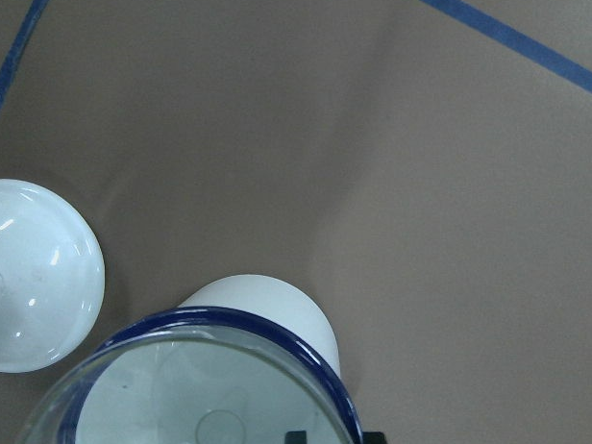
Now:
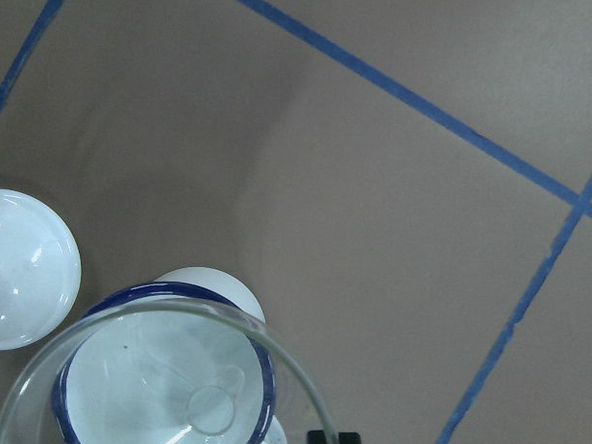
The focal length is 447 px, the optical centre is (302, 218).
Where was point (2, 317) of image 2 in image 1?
[18, 334]
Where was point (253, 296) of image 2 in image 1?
[318, 310]
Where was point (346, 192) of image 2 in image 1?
[436, 173]
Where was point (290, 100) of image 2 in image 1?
[360, 55]
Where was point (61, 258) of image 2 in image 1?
[81, 263]
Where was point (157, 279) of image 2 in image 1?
[197, 287]
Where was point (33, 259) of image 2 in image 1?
[45, 265]
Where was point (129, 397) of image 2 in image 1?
out of view
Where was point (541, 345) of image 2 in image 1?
out of view
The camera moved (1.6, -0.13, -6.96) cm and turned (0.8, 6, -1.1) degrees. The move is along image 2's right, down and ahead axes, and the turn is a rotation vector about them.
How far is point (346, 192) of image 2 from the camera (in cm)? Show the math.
Match in image 1: (436, 173)
Lens distortion: small
Corrected for the turn = (436, 173) rotated by (-0.8, -6, 1.1) degrees = (387, 182)
Shift in x = 387 - 346 = 41 px
Pixels from centre = 387 - 302 = 85 px
Depth = (focal length * move right - pixels from centre * move ahead) / shift = (447 * 1.6 - 85 * (-6.96)) / 41 = (715.2 - (-591.6)) / 41 = 1306.8 / 41 = 31.9 cm
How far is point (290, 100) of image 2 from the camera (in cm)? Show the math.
Match in image 1: (360, 55)
Lens distortion: small
Corrected for the turn = (360, 55) rotated by (-0.8, -6, 1.1) degrees = (316, 64)
Shift in y = 64 - 100 = -36 px
Pixels from centre = 64 - 218 = -154 px
Depth = (focal length * move down - pixels from centre * move ahead) / shift = (447 * (-0.13) - (-154) * (-6.96)) / (-36) = (-58.11 - 1071.84) / (-36) = -1129.95 / (-36) = 31.4 cm
